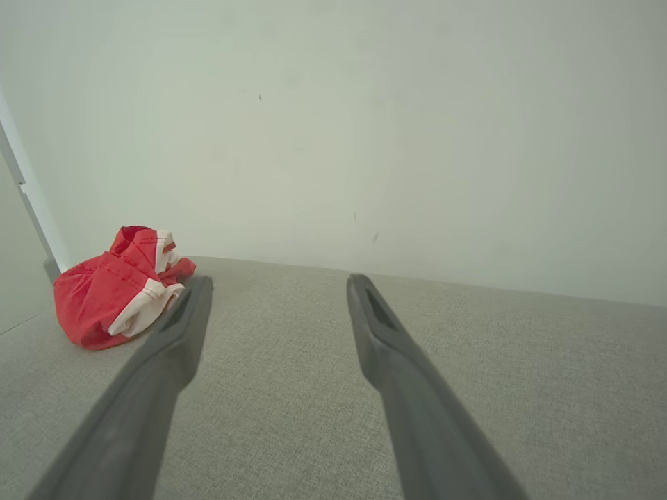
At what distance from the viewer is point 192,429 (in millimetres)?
218

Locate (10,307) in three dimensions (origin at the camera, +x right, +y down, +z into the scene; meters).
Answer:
(-0.968, 0.170, 0.890)

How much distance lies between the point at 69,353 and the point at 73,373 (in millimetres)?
46

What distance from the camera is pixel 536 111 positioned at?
1.404 ft

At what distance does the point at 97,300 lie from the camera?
319mm

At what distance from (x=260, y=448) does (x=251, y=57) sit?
560 millimetres

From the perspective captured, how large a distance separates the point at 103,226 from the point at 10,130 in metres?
0.425

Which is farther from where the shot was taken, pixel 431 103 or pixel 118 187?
pixel 118 187

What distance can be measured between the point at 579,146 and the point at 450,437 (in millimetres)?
464

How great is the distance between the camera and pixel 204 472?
0.621 ft

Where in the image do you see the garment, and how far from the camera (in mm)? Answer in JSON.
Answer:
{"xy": [117, 287], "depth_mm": 326}

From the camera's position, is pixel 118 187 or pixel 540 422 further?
pixel 118 187

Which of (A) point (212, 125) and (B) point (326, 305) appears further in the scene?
(A) point (212, 125)

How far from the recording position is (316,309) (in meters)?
0.348

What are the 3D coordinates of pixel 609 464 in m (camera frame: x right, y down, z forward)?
(0.141, 0.110, 0.177)

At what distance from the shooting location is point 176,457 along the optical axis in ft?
0.656

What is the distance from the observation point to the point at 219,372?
269mm

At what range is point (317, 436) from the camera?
205 millimetres
